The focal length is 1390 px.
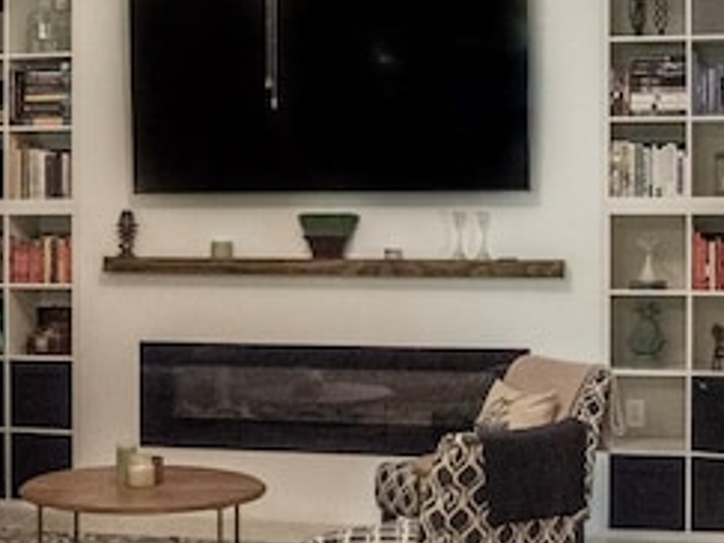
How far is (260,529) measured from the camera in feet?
20.5

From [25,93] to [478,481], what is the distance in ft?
12.1

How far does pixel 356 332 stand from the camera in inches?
251

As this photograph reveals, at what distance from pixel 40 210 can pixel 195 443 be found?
4.38 feet

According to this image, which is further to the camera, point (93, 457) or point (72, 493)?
point (93, 457)

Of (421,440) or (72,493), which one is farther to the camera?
(421,440)

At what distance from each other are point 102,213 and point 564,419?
3.06 meters

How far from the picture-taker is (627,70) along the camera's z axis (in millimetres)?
6204

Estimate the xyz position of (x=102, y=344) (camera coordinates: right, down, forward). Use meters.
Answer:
(-1.24, 0.35, 6.59)

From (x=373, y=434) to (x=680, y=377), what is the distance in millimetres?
1374

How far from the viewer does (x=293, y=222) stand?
645cm

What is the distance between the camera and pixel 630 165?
243 inches

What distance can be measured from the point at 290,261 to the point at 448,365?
0.85m

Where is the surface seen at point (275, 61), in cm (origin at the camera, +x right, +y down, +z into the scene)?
(-39, -95, 628)

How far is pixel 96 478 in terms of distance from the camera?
5.15 metres

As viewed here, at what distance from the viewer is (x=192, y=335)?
6515mm

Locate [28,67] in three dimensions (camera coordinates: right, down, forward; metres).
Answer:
(-1.63, -0.99, 6.65)

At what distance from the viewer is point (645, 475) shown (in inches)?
244

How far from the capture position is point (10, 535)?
19.8ft

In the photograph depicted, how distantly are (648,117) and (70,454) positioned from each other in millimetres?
3086
